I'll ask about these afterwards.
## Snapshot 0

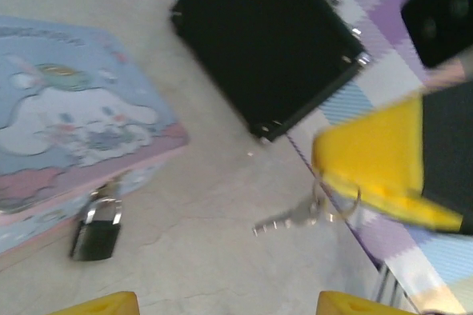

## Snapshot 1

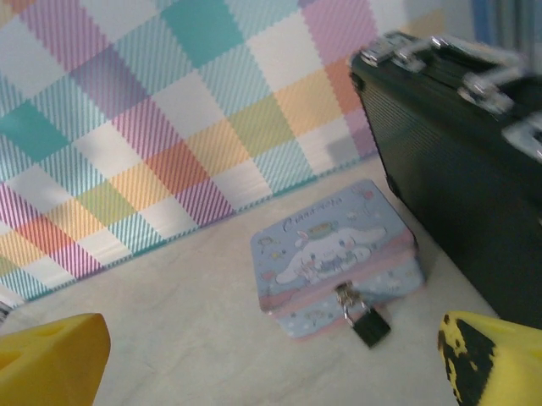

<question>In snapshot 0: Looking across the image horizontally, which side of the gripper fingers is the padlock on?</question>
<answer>left</answer>
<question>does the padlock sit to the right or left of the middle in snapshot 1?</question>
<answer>right</answer>
